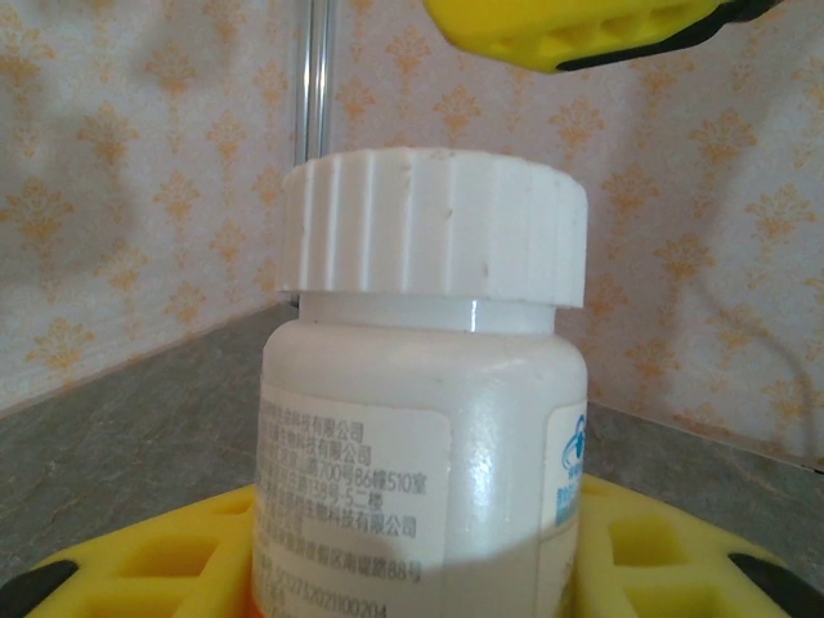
Query: What is the longest dimension of the ribbed white cap?
Result: 1.5 inches
Query: how wide would u say the ribbed white cap is
Result: 0.6 inches
Query: how far is it the ribbed white cap @ (425, 222) to the white bottle @ (425, 393)
Result: 0.7 inches
